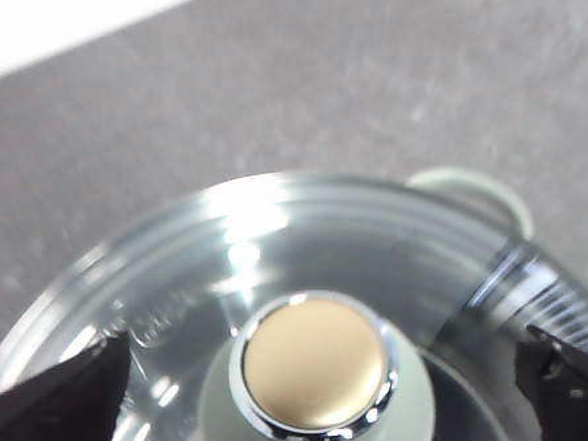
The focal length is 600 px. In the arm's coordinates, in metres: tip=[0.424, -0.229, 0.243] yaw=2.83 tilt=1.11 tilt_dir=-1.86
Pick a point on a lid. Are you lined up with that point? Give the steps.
Lid: pixel (179, 282)
Spot straight below the gripper: (331, 413)
Error right in the image ≈ -0.068 m
Error up in the image ≈ 0.091 m
Image right, in the arm's axes = (cos(yaw), sin(yaw)) = (cos(2.83), sin(2.83)) = (-0.952, 0.307)
Image up, in the arm's axes = (-sin(yaw), cos(yaw)) = (-0.307, -0.952)
Move = error right × image right + error up × image up = -0.068 × (-0.952, 0.307) + 0.091 × (-0.307, -0.952) = (0.037, -0.108) m
Target = tip + move = (0.424, -0.229) + (0.037, -0.108) = (0.461, -0.337) m
Length of the move = √(0.037² + (-0.108)²) = 0.114 m
Lined up (within 0.02 m)? 0.114 ≥ 0.02, so no
